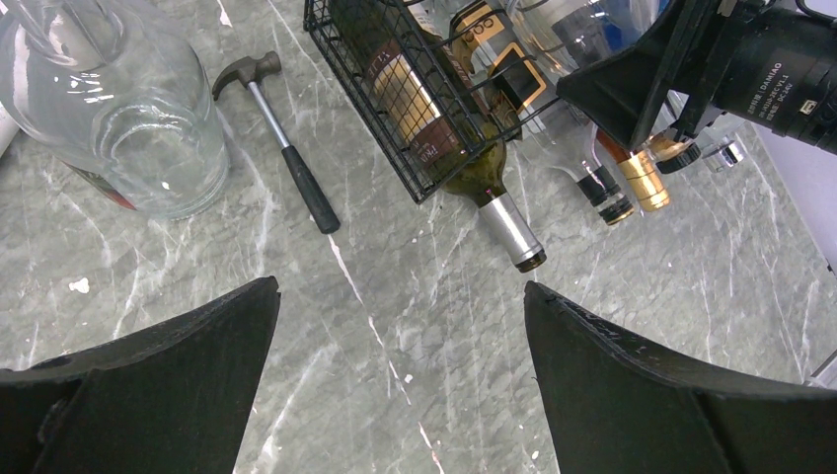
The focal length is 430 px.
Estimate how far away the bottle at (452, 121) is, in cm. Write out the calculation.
True span ≈ 7.3 cm
Edges: (408, 151), (483, 102)
Span in pixels = √((483 - 408)² + (151 - 102)²) = 90 px
Distance = focal length · true span / span in pixels = 430 · 7.3 / 90 = 34.9 cm
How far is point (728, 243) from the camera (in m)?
0.526
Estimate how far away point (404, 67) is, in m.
0.339
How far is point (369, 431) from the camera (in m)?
0.350
